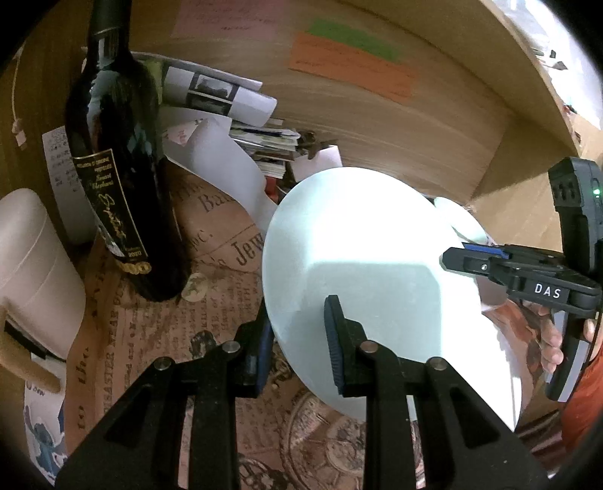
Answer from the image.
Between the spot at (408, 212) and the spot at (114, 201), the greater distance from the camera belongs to the spot at (408, 212).
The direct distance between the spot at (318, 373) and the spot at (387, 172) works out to 0.394 m.
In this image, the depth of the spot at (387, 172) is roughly 0.401 m.
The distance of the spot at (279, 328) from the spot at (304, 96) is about 0.313 m.
